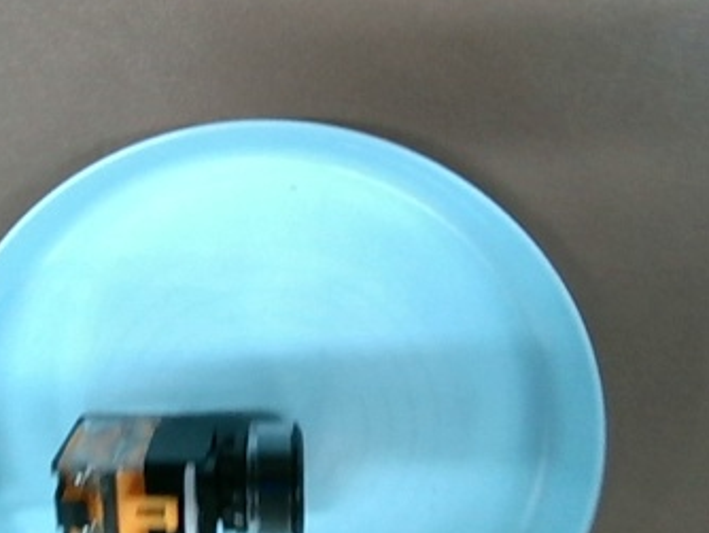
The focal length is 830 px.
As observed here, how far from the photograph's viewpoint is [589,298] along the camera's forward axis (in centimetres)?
24.2

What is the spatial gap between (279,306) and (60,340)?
0.208 feet

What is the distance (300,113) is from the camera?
224 millimetres

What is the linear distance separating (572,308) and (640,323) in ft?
0.106

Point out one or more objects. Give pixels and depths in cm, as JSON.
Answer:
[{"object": "light blue plate", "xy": [268, 187], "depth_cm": 21.8}, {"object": "orange switch", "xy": [179, 493], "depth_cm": 20.7}]

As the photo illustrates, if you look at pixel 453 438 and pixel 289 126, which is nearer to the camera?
pixel 289 126

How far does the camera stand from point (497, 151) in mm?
231

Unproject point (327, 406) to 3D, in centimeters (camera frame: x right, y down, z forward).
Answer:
(-0.8, 4.1, 23.9)

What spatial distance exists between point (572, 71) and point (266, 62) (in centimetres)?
8.1

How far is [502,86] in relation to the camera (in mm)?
227

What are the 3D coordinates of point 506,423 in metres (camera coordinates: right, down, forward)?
(0.043, 0.045, 0.241)

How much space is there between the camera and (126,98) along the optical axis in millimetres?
219

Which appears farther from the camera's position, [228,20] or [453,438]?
[453,438]

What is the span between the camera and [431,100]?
0.741 ft

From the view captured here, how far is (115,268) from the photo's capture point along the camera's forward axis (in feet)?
0.729

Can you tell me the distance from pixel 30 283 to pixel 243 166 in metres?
0.067

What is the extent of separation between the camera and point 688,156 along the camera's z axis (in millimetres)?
235
